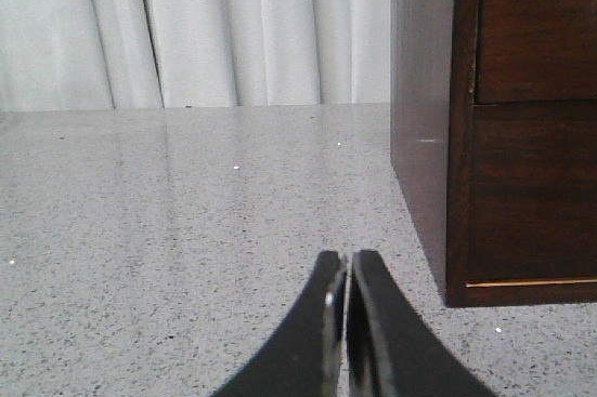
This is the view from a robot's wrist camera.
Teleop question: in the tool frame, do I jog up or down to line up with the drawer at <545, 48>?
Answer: Up.
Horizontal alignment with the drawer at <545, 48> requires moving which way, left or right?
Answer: Right.
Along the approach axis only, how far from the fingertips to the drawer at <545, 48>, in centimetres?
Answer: Around 16.2 cm.
